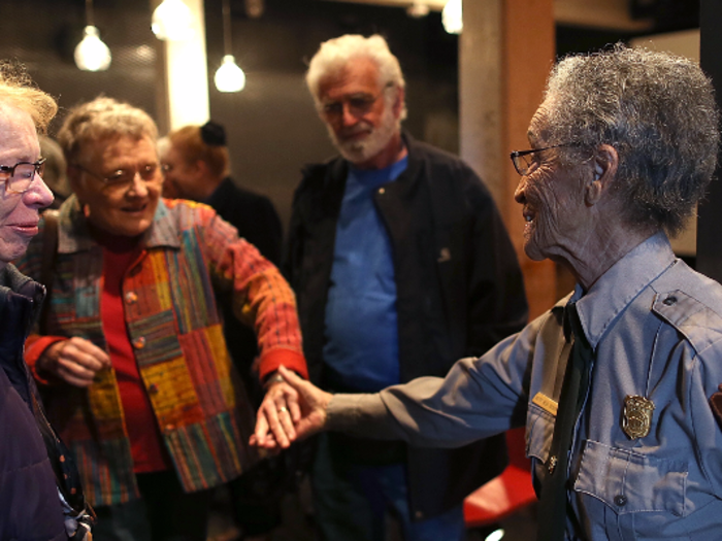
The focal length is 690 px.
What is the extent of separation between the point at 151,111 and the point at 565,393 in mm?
2912

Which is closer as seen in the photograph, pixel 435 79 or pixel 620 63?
pixel 620 63

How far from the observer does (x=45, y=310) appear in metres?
2.03

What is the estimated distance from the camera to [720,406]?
3.68 ft

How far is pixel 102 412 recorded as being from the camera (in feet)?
6.51

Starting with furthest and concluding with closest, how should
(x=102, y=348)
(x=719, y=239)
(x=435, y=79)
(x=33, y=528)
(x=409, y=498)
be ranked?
(x=435, y=79) > (x=409, y=498) > (x=102, y=348) > (x=719, y=239) > (x=33, y=528)

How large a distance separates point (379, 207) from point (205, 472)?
41.8 inches

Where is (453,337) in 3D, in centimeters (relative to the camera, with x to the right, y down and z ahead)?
(32, 23, 239)

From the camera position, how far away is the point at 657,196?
128 centimetres

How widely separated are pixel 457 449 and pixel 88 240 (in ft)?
4.54

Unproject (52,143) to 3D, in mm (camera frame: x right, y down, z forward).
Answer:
(-1172, -481, 2615)

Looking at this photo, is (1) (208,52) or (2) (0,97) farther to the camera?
(1) (208,52)

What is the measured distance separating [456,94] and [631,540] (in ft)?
11.4

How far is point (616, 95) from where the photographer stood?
1.26 meters

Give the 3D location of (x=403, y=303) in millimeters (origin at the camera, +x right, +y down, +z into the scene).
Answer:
(146, 113, 2355)

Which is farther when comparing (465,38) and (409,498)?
(465,38)

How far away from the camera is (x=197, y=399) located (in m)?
2.07

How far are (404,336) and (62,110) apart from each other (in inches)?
49.3

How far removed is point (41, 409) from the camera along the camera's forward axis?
1419 millimetres

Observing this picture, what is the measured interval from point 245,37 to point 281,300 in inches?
87.2

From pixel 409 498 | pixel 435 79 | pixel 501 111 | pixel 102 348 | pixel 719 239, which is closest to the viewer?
pixel 719 239

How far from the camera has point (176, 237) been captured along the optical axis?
2094mm

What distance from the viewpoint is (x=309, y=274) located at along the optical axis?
257 centimetres
